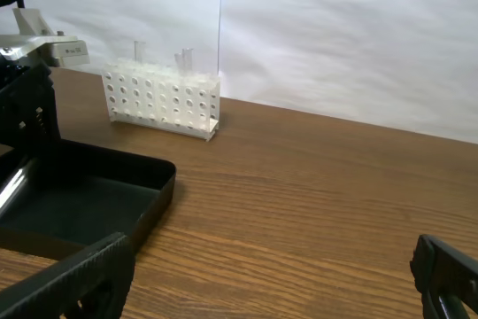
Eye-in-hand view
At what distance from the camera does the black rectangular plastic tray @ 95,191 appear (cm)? roughly 35.0 centimetres
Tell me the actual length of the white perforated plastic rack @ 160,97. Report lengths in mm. roughly 187 millimetres
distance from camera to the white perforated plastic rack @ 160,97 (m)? roughly 0.464 metres
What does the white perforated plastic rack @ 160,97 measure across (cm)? roughly 10.0 centimetres
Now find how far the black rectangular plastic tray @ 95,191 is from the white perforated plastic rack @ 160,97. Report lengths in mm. roughly 183 millimetres
